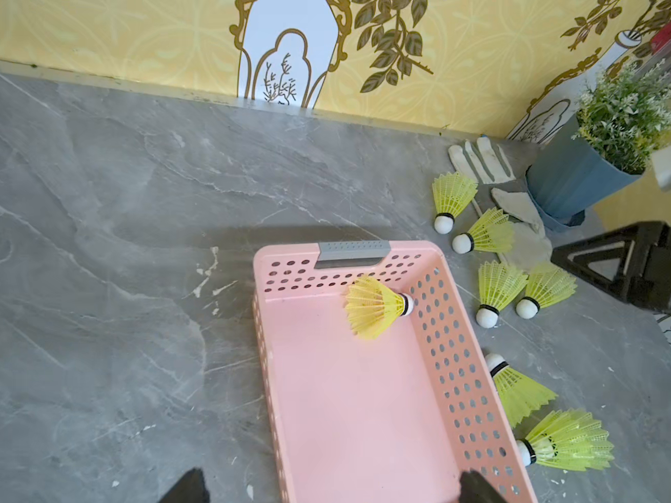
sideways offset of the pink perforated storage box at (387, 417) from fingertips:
right: 65 millimetres
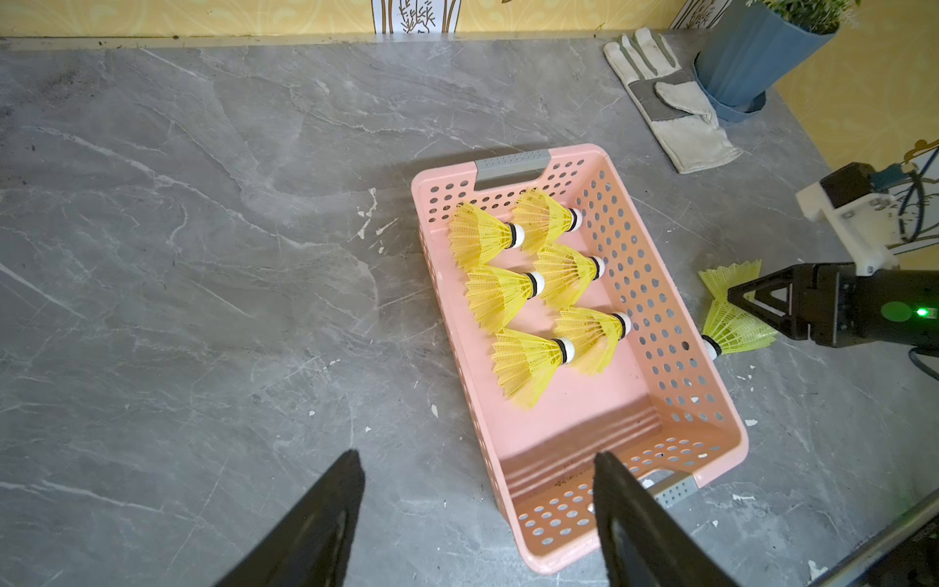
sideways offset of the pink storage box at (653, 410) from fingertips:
right: 192 millimetres
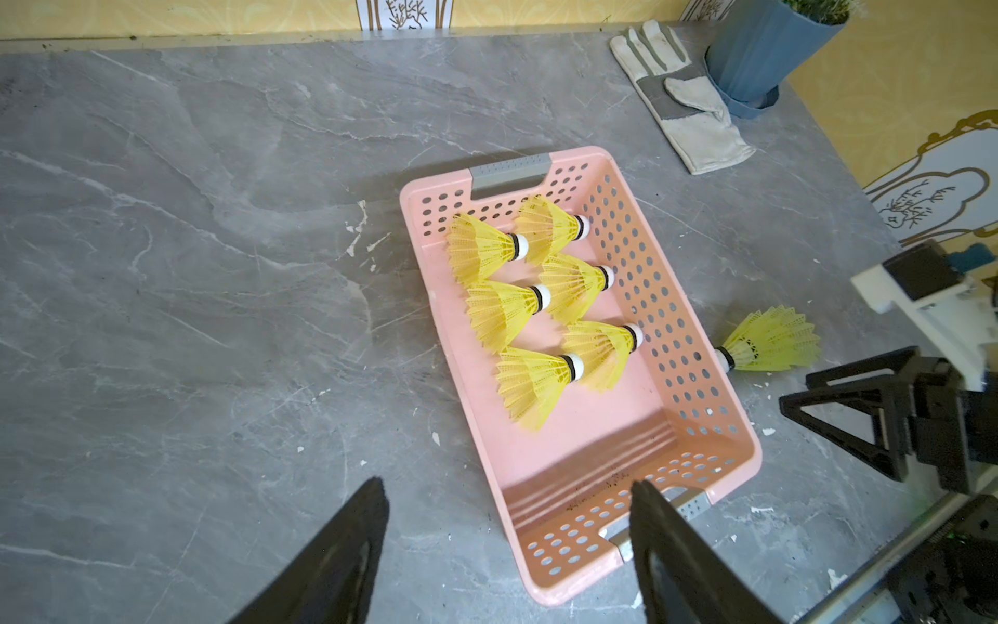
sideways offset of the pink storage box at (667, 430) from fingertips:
right: 166 millimetres
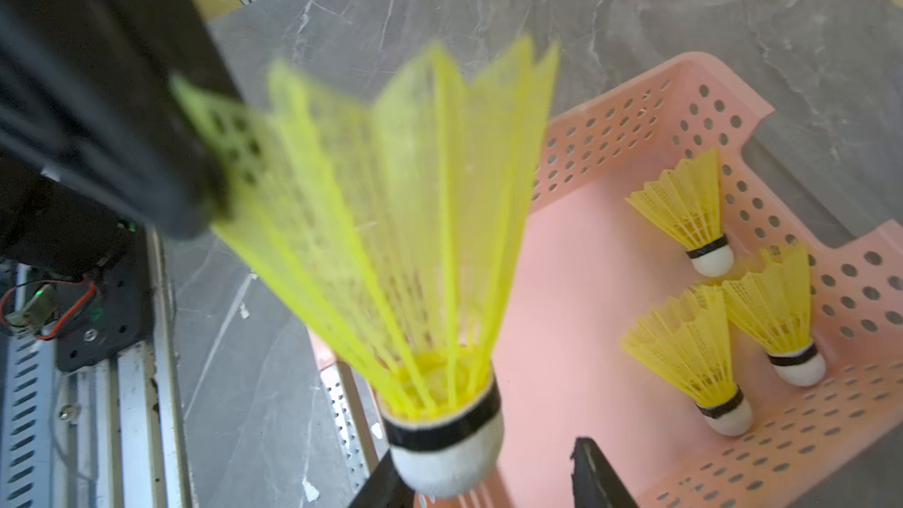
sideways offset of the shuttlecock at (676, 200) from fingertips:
right: 130 millimetres
